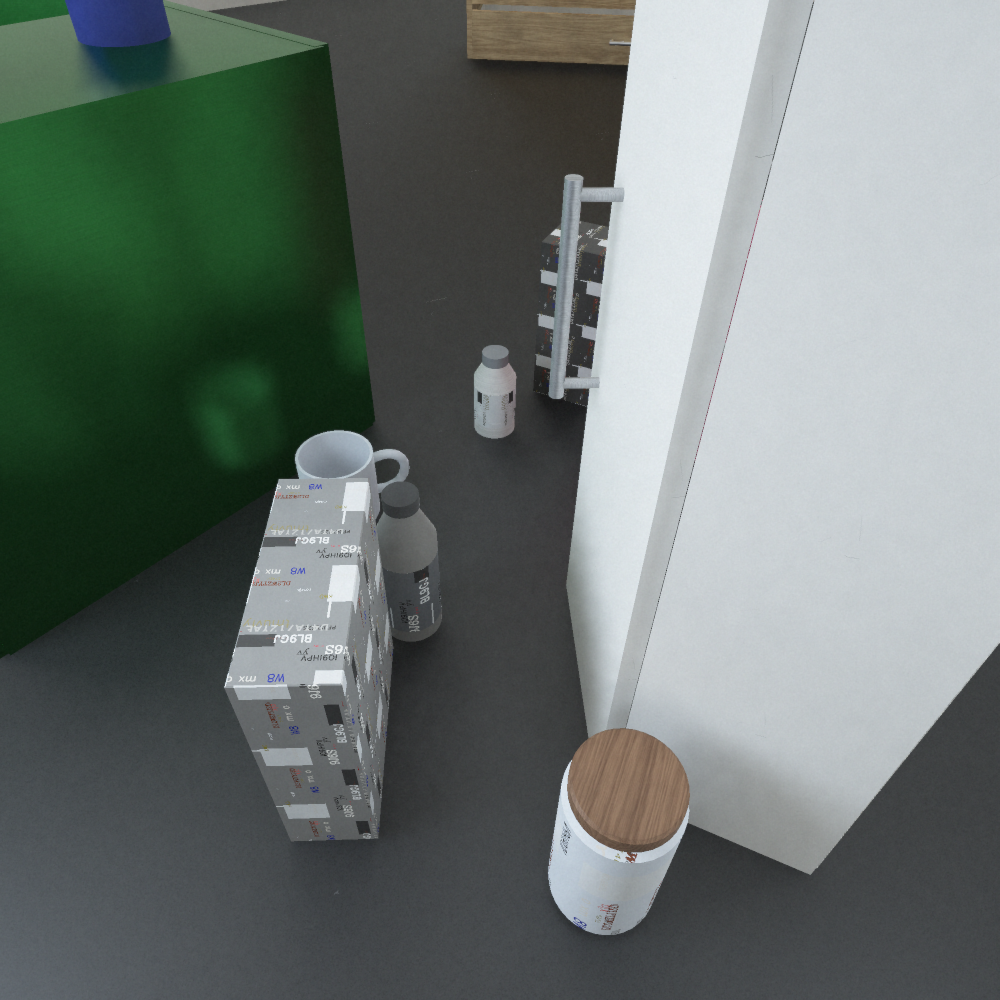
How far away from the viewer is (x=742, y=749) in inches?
19.04

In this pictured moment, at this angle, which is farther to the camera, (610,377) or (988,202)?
(610,377)

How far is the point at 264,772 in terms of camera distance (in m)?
0.48

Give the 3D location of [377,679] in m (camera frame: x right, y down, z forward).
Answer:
(-0.093, 0.136, 0.568)

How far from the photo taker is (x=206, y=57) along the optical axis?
606 mm

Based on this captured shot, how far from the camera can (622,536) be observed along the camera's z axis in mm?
466

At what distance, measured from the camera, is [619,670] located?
48.6cm

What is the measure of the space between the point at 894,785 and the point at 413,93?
188.0cm

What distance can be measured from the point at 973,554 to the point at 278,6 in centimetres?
300.3

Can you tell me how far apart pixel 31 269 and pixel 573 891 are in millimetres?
570

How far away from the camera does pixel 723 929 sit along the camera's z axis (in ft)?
1.70

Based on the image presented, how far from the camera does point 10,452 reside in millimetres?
587

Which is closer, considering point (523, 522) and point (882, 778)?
point (882, 778)

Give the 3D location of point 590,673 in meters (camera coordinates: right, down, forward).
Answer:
(0.073, 0.139, 0.601)

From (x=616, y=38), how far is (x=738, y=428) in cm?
208.0

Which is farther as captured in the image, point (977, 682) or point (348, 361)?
point (348, 361)

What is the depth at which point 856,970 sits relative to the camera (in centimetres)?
50.3
